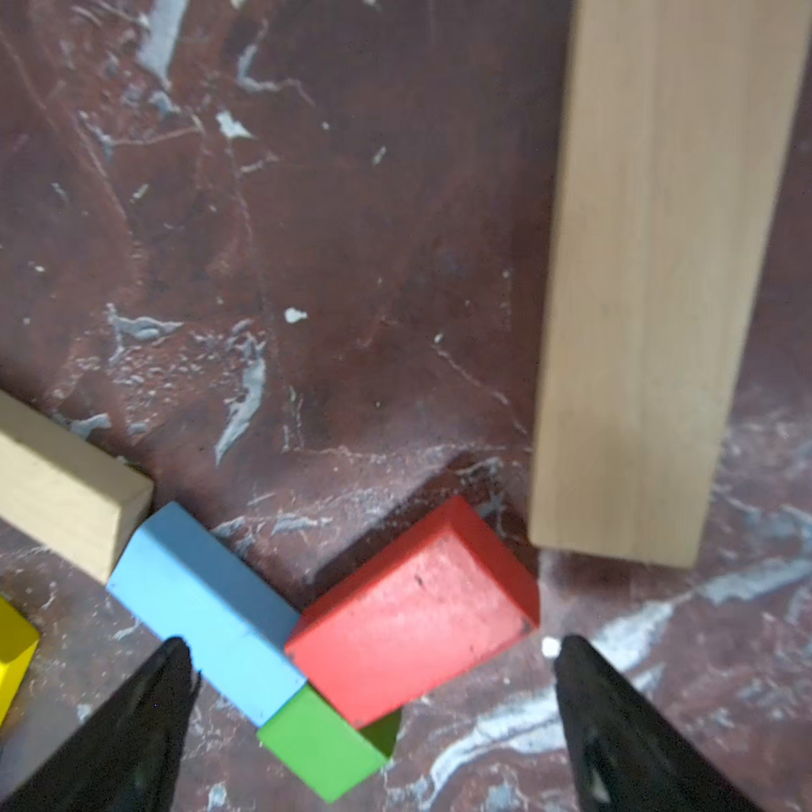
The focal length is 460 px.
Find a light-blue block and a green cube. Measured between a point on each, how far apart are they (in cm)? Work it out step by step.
Light-blue block: pixel (181, 582), depth: about 12.6 cm
Green cube: pixel (334, 754), depth: about 12.8 cm
Offset across the image: about 6.2 cm
Depth offset = 12.8 - 12.6 = 0.2 cm
Total distance = sqrt(offset across the image^2 + depth offset^2) = sqrt(6.2^2 + 0.2^2) = 6.2 cm
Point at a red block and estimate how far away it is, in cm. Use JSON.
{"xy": [438, 604], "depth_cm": 10.4}
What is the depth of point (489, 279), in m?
0.10
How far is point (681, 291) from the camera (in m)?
0.07
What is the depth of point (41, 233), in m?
0.12
